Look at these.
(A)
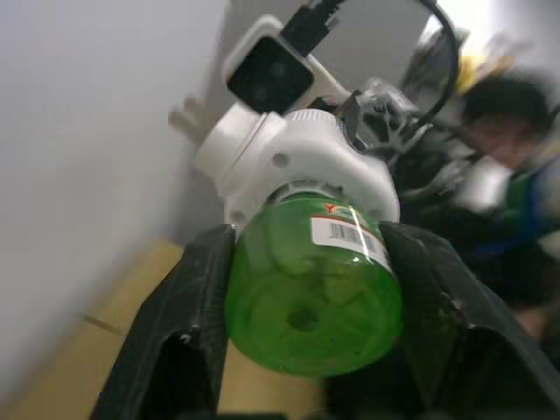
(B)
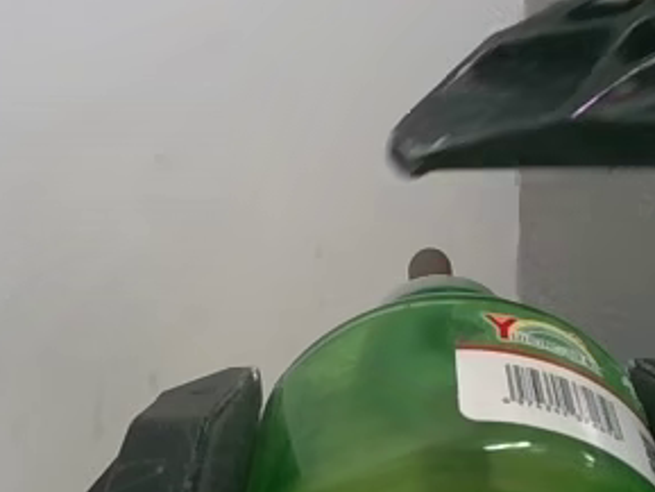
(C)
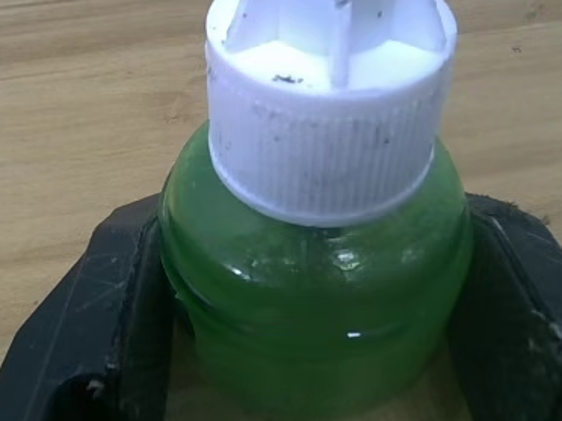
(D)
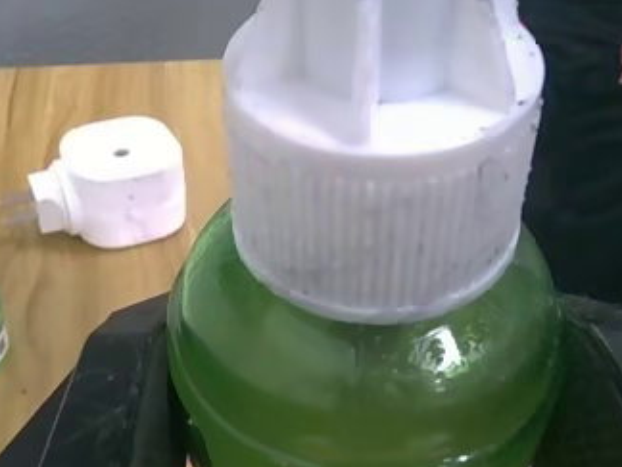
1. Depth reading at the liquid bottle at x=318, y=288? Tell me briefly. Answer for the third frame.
Depth: 0.065 metres.
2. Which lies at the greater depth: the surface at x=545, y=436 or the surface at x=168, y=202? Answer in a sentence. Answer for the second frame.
The surface at x=168, y=202 is the farther one.
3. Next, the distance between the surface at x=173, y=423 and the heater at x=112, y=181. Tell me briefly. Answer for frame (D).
Around 0.292 metres.
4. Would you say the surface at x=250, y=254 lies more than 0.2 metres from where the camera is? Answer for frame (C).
no
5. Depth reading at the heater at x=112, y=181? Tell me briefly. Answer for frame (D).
Roughly 0.353 metres from the viewpoint.
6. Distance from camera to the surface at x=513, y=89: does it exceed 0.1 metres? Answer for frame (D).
no
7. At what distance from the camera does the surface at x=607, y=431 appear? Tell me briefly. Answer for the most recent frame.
Close to 0.068 metres.
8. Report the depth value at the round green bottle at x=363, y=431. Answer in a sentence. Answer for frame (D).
The camera is 0.065 metres from the round green bottle at x=363, y=431.
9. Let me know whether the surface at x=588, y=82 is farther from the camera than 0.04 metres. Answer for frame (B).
yes
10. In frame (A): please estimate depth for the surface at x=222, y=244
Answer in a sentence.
I'd estimate 0.085 metres.
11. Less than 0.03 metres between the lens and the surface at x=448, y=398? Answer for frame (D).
no
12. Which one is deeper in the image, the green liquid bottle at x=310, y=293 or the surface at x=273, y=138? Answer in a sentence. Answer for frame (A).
I think the surface at x=273, y=138.
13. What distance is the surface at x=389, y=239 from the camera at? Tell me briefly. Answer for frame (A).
Maybe 0.089 metres.
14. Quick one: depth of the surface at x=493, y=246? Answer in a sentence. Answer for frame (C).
The depth is 0.072 metres.
